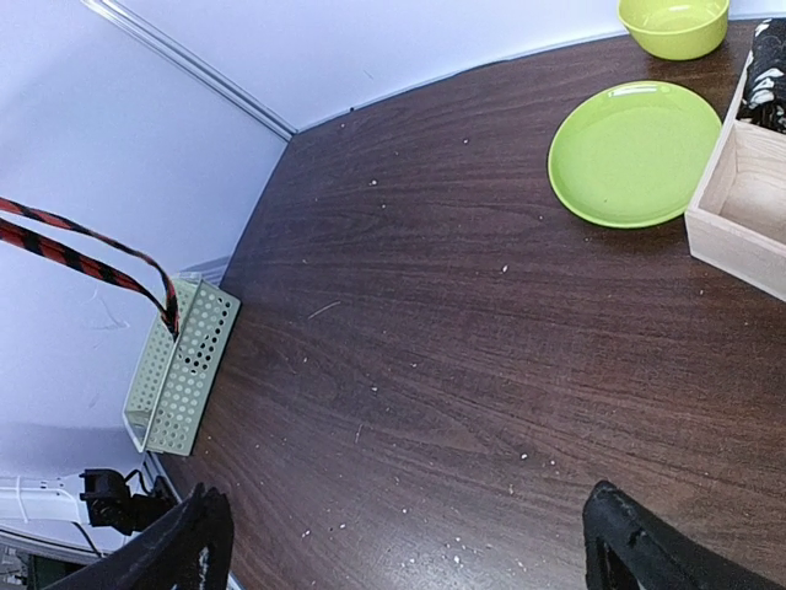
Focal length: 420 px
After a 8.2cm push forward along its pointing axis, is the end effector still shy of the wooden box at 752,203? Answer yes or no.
yes

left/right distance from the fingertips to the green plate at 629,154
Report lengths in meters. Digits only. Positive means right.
0.183

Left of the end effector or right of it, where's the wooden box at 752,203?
right

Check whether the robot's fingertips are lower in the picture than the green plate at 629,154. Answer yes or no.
yes

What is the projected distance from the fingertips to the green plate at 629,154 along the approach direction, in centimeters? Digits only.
24.8

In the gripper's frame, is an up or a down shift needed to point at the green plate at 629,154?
up

